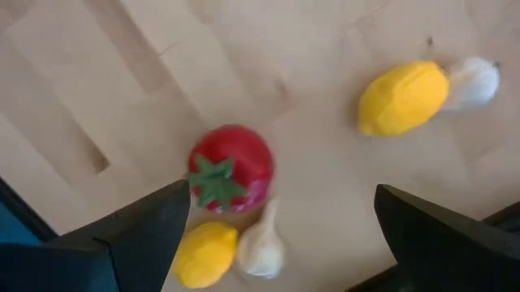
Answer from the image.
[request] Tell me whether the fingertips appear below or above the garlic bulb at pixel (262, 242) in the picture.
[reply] The fingertips appear above the garlic bulb at pixel (262, 242) in the picture.
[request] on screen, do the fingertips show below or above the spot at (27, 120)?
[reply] In the shot, the fingertips are below the spot at (27, 120).
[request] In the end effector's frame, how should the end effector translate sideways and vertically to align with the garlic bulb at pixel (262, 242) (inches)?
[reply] You'd move 0.4 in to the left and 4.0 in down.
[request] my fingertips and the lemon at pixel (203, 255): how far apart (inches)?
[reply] Around 5.7 in, I'd say.
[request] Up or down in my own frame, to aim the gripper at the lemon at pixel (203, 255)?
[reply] To aim directly at the lemon at pixel (203, 255), the end effector must shift, in its own frame, down.
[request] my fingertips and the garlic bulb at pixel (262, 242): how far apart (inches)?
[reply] Around 5.4 in, I'd say.
